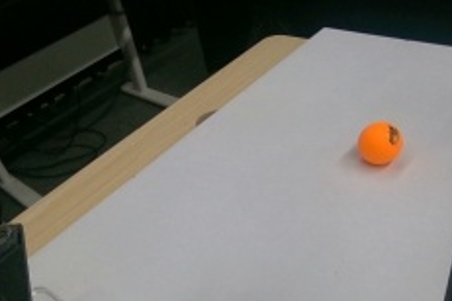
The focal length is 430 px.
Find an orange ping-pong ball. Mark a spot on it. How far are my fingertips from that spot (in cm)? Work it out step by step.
Where the fingertips would meet: at (235, 239), depth ≈ 11.4 cm
Orange ping-pong ball: at (380, 137), depth ≈ 39.2 cm
Ahead = object depth - fingertip depth = 39.2 - 11.4 = 27.8 cm
Right of the fingertips ≈ 15.8 cm
Down from the fingertips ≈ -7.6 cm
Straight-line distance = √(ahead² + right² + down²) = √(27.8² + 15.8² + (-7.6)²) = 32.9 cm
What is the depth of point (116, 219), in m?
0.433
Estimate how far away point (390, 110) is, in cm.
47.8
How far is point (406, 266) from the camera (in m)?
0.332
